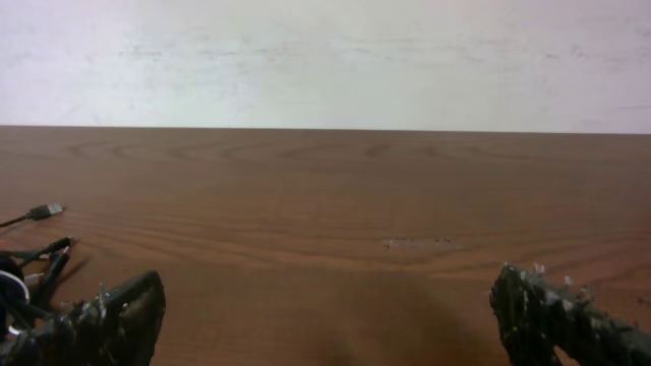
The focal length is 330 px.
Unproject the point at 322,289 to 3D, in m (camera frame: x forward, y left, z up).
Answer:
(0.300, 0.000, -0.098)

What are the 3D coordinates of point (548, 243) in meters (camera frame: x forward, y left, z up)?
(0.340, -0.235, -0.064)

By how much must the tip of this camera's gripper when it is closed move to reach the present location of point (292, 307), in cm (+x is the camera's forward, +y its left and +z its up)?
(19.1, 2.6, -7.4)

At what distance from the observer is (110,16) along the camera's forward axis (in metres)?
0.555

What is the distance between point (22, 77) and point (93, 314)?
0.808 metres

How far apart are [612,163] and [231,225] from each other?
541 mm

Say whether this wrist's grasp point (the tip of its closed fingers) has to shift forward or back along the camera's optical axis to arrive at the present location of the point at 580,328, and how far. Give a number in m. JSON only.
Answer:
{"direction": "back", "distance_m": 0.030}

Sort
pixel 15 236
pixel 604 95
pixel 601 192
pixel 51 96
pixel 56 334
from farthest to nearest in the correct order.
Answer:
pixel 51 96 > pixel 604 95 > pixel 601 192 > pixel 15 236 > pixel 56 334

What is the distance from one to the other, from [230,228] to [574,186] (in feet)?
1.441

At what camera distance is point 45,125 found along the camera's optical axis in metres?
0.680

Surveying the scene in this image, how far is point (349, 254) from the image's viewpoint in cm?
33.7

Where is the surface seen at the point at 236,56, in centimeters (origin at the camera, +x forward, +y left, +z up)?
(56.3, 14.7, 21.4)

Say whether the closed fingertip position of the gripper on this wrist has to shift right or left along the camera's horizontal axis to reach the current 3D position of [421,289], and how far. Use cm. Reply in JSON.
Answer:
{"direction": "right", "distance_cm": 8.9}

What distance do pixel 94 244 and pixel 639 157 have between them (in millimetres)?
743

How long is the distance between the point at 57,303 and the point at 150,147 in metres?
0.327

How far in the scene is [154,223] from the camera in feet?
1.285

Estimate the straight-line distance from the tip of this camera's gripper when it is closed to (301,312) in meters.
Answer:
0.201

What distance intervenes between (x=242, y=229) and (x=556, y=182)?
412mm

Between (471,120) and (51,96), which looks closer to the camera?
(471,120)

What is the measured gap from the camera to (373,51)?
534 millimetres

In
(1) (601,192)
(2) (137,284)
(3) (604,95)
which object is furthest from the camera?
(3) (604,95)

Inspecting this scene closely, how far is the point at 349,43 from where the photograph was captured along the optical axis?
0.532 metres

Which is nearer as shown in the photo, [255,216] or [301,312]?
[301,312]

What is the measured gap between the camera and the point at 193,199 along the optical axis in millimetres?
431

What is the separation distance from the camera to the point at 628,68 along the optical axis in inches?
20.01

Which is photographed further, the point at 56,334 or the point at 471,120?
the point at 471,120

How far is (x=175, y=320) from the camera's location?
278 millimetres
